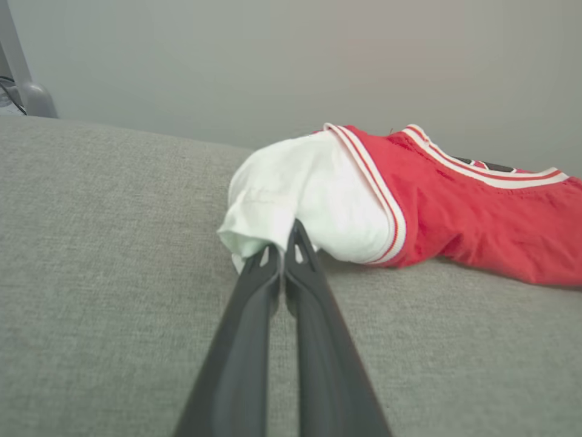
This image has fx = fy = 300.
Of the point at (516, 181) and the metal leg at (19, 67), the one nearer the lens is the point at (516, 181).
The depth of the point at (184, 317) is 13.2cm.
In camera coordinates, the point at (37, 153) has a depth of 17.8cm.
